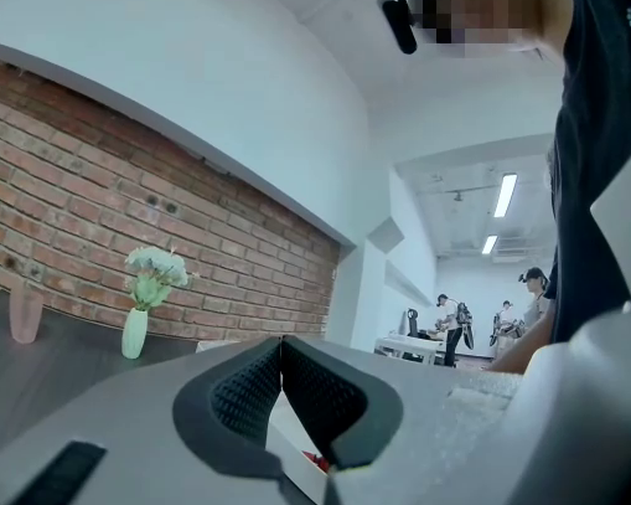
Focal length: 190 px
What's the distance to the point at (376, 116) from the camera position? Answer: I'd say 5.4 ft.
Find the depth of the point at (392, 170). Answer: Estimated at 4.4 ft.
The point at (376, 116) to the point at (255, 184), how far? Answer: approx 5.5 ft
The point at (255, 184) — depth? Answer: It's roughly 2.4 ft from the lens.
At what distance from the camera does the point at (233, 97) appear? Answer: Approximately 1.9 ft.
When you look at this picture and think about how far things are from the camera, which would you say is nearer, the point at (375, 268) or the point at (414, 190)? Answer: The nearer one is the point at (375, 268).
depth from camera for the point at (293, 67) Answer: The camera is 2.8 ft from the point at (293, 67).
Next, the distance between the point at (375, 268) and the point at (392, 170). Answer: Best guess: 2.5 ft.
